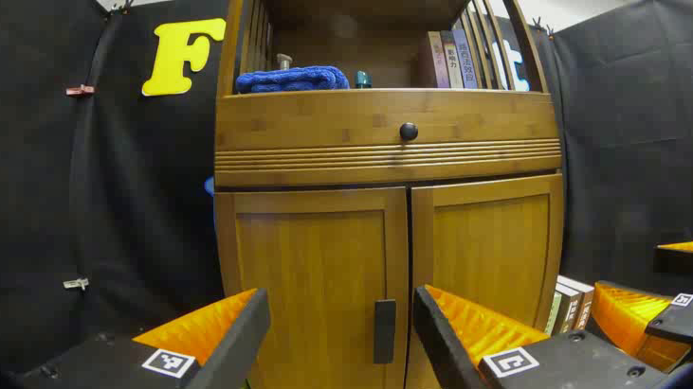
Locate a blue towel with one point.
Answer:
(292, 79)

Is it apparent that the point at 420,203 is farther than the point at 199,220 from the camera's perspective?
No

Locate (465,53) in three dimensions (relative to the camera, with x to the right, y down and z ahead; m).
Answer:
(0.293, -0.377, 0.618)

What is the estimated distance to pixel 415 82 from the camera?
790 millimetres

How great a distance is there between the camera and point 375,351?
0.397 metres

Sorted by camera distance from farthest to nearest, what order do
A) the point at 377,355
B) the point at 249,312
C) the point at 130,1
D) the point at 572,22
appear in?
the point at 572,22
the point at 130,1
the point at 377,355
the point at 249,312

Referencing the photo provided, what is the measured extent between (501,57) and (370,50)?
0.392 m

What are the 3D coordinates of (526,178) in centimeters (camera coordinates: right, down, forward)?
(28.0, -1.8, 41.3)

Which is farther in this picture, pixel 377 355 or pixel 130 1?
pixel 130 1

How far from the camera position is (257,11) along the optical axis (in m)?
0.570

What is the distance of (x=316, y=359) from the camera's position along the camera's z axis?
16.98 inches

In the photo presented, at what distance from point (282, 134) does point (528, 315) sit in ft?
1.797

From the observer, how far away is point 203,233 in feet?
2.659

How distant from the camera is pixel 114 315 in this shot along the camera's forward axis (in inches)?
28.82

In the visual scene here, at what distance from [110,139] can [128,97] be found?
16.8cm

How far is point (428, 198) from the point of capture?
0.410 meters

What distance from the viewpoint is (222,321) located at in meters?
0.114

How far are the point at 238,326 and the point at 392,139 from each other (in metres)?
0.353
